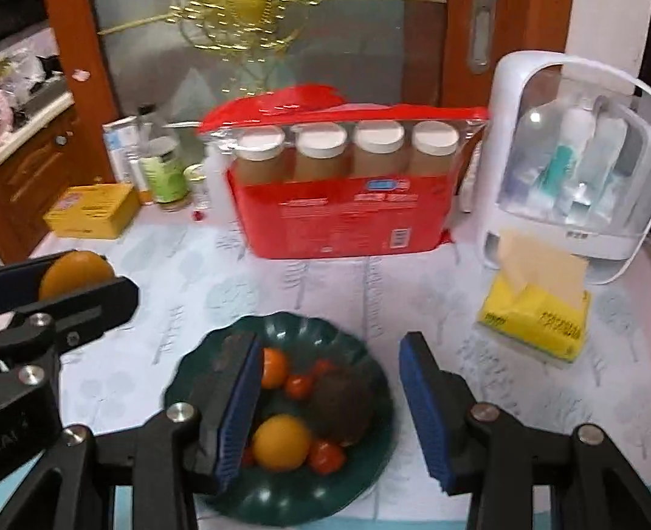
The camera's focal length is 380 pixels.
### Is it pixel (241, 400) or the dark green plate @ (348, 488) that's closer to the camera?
pixel (241, 400)

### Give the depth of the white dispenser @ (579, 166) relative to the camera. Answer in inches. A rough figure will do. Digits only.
16

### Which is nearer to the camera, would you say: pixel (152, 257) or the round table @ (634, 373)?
round table @ (634, 373)

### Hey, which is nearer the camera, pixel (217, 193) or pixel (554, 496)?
pixel (554, 496)

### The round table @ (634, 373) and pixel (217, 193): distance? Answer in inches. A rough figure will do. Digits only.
26

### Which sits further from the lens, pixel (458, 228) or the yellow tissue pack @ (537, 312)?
pixel (458, 228)

